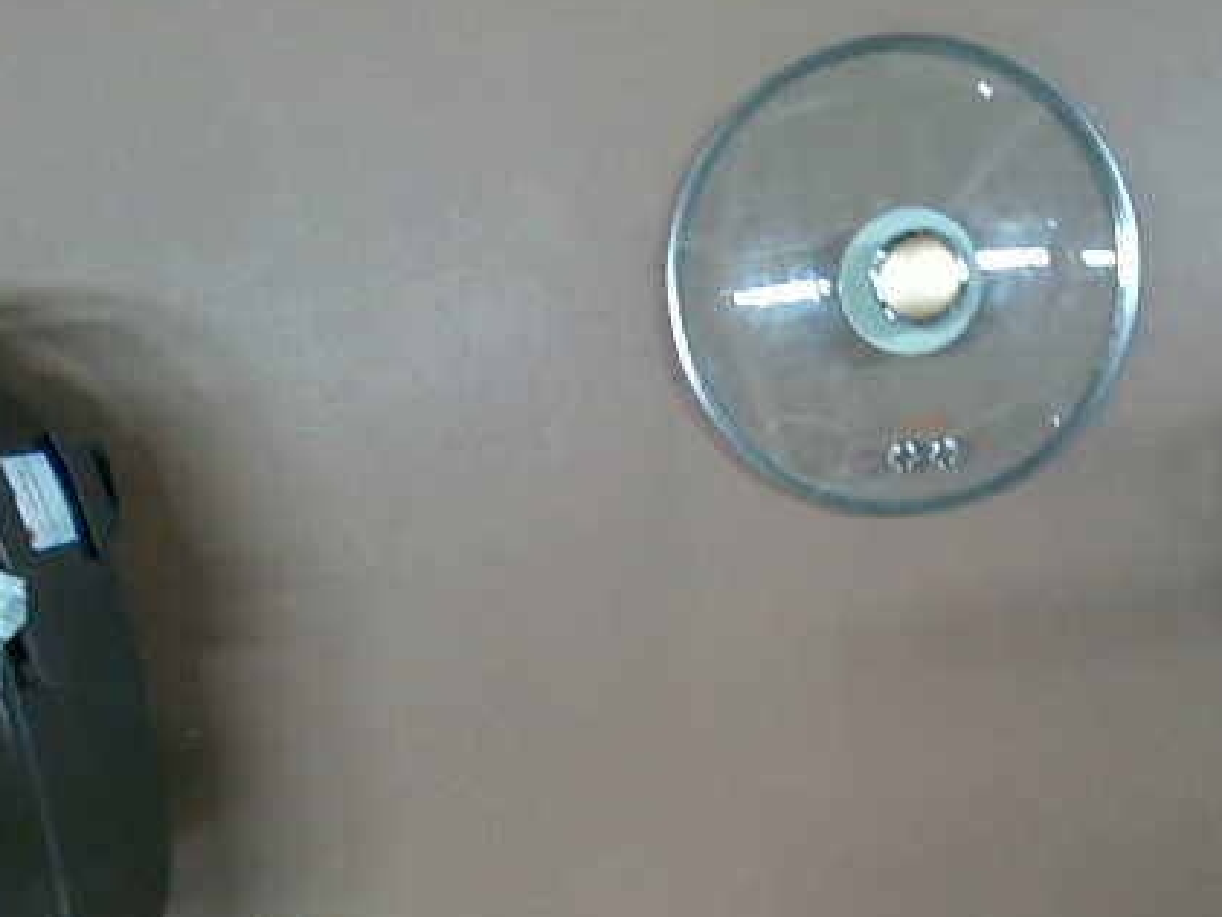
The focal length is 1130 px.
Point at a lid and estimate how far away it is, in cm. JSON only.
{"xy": [904, 245], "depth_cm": 54.3}
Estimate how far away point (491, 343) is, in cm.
59.0
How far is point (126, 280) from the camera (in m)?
0.585
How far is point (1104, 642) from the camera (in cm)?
61.4
